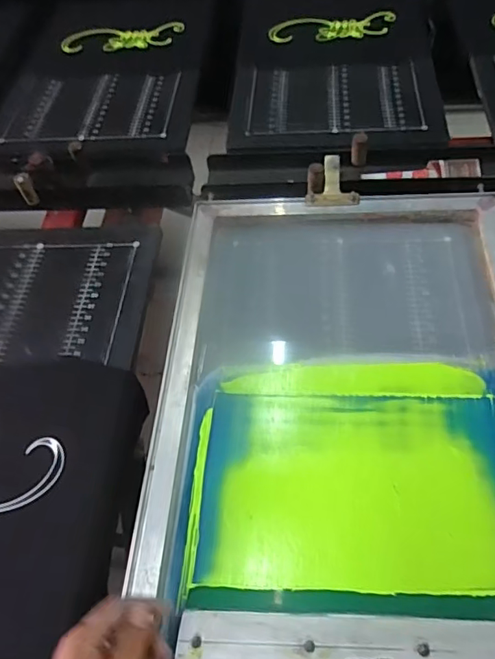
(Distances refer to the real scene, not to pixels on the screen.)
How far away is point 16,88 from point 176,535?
0.970m

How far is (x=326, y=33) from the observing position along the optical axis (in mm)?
1090

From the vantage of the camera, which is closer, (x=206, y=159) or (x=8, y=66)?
(x=206, y=159)

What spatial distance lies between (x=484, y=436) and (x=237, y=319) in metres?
0.346

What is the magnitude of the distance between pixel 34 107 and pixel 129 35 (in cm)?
29.2

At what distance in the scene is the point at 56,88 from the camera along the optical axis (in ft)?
3.513

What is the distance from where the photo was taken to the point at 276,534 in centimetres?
54.9

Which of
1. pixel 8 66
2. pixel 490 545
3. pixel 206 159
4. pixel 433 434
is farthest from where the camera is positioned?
pixel 8 66

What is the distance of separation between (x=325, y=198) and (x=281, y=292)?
0.173 meters

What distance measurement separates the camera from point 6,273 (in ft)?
2.661

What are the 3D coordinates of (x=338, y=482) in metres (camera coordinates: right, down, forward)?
(0.102, 0.171, 0.569)

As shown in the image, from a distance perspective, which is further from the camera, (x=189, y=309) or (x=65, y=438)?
(x=189, y=309)

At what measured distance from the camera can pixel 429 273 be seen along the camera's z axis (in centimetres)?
70.9

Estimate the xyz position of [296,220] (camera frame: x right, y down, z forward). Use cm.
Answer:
(7.5, -16.8, 78.9)

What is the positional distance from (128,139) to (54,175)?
142 mm

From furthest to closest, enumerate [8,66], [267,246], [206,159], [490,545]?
1. [8,66]
2. [206,159]
3. [267,246]
4. [490,545]

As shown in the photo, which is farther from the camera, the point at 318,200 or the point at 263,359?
the point at 318,200

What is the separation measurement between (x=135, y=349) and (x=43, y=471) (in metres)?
0.189

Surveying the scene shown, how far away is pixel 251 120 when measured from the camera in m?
0.952

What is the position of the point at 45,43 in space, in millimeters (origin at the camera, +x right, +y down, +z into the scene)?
(-444, -632, 1155)

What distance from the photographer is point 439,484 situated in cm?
55.2

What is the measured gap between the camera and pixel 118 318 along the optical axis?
737mm

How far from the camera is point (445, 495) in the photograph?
1.788ft
